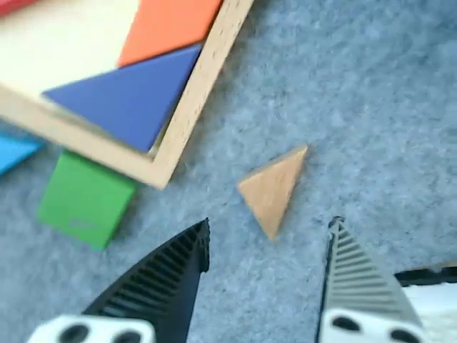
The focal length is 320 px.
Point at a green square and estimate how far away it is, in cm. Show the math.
Position in the image: (86, 198)
Edges: (49, 183), (121, 217)
Size in the image = √((121 − 49)² + (217 − 183)²) = 80 px
Actual size ≈ 3.4 cm
Distance from the camera = focal length × actual size / size in the image = 320 × 3.4 / 80 = 13.6 cm
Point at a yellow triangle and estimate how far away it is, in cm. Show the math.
Position in the image: (267, 189)
Edges: (246, 177), (291, 193)
Size in the image = √((291 − 246)² + (193 − 177)²) = 48 px
Actual size ≈ 2.1 cm
Distance from the camera = focal length × actual size / size in the image = 320 × 2.1 / 48 = 14.0 cm
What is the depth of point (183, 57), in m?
0.12
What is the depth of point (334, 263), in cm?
9.3
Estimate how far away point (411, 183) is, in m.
0.15
